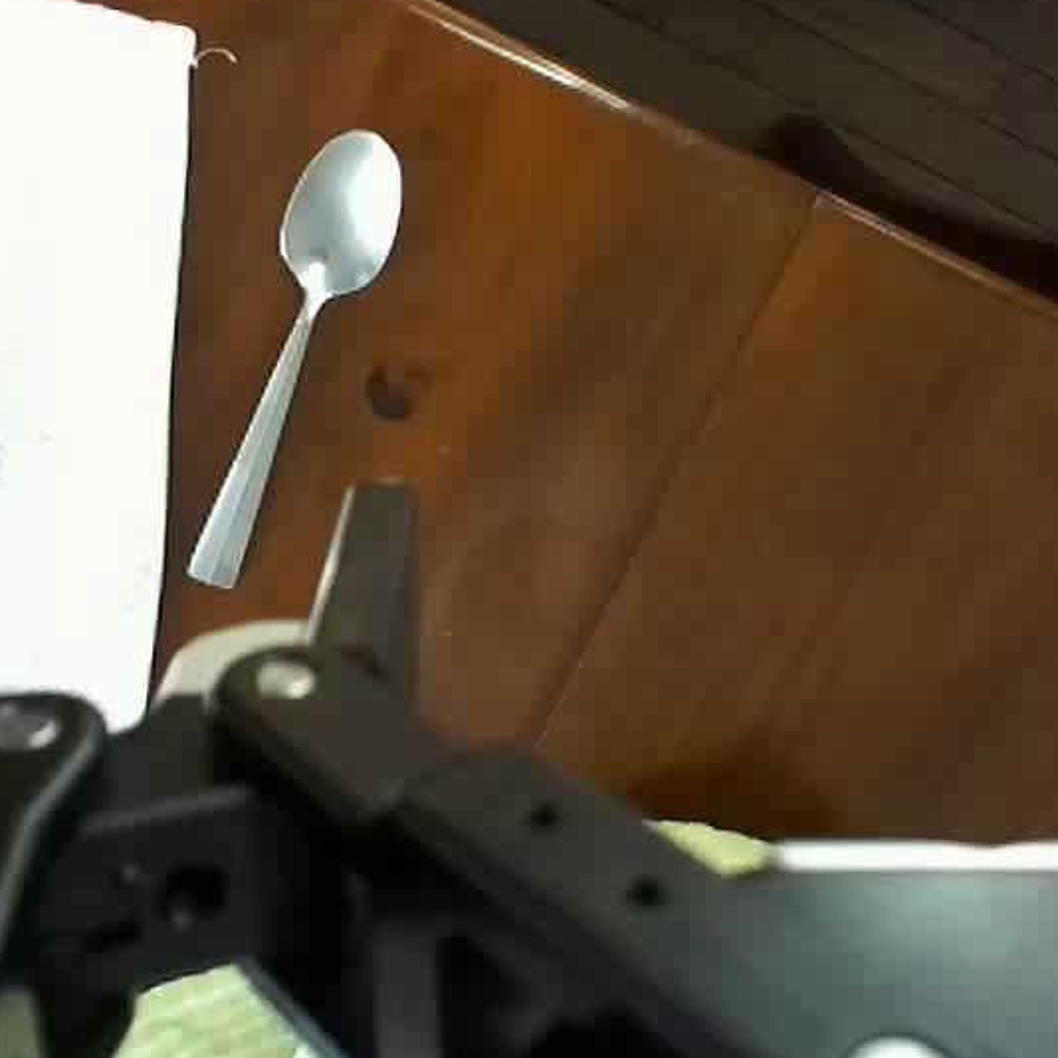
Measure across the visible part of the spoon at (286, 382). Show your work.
Real size ≈ 16.0 cm
Endpoints: (218, 587), (369, 134)
Apparent size = sqrt((369 - 218)^2 + (587 - 134)^2) = 478 px
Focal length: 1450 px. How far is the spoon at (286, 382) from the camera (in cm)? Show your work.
Depth = focal length * real size / apparent size = 1450 * 16.0 / 478 = 48.5 cm
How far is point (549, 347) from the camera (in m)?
0.48
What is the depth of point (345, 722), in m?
0.11
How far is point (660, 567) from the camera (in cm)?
49.6
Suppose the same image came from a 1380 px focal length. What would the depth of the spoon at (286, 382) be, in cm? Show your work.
Depth = focal length * real size / apparent size = 1380 * 16.0 / 478 = 46.2 cm
